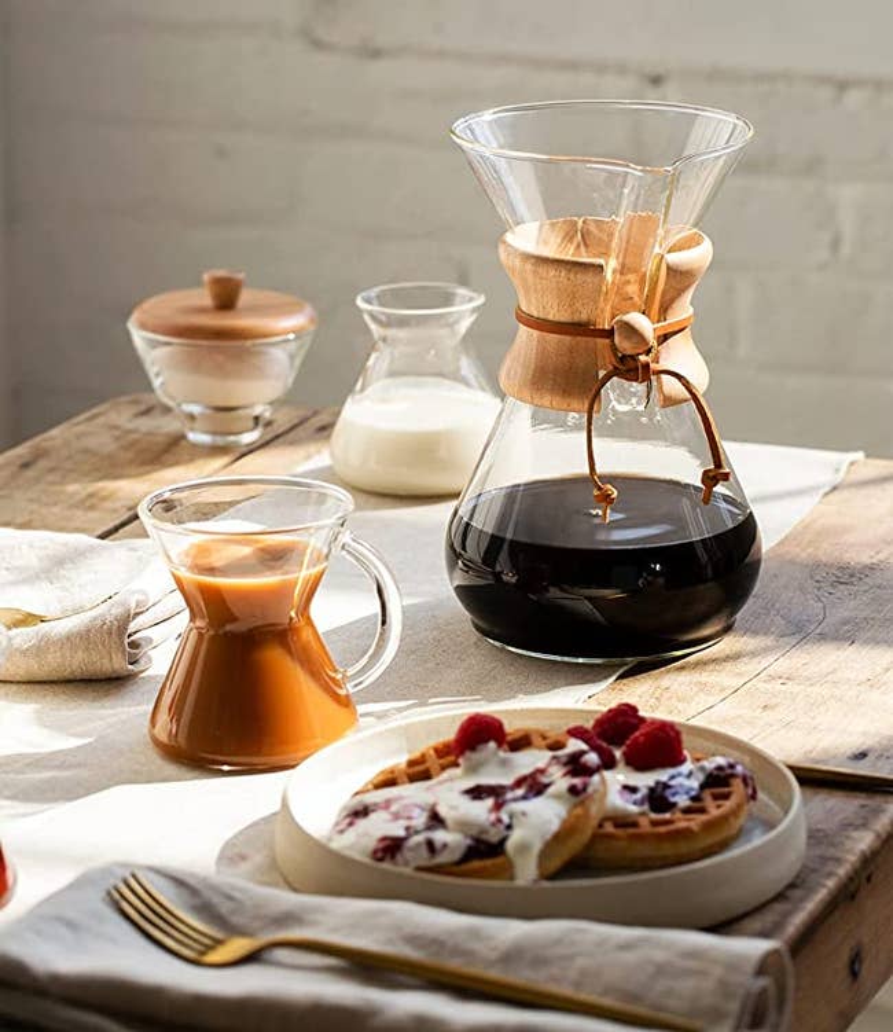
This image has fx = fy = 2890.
Distance of the white ceramic plate from the lens in cm?
97.9
The glass milk pitcher width in cm?
7.3
Not the length, the width: how wide is the glass mug with handle in cm?
8.1
Let me know the length of the white ceramic plate. In cm, please.
18.1
Hey, which is nearer the camera, the glass milk pitcher or the glass mug with handle?
glass mug with handle
Give me the depth of the waffle at 502,865. In cm, please.
98.9
How far would I have to move to get from the white ceramic plate at 561,896 to the glass chemex coffee maker at 603,389 in a straight line in cm?
31.7
So how long's the glass chemex coffee maker in cm?
23.6
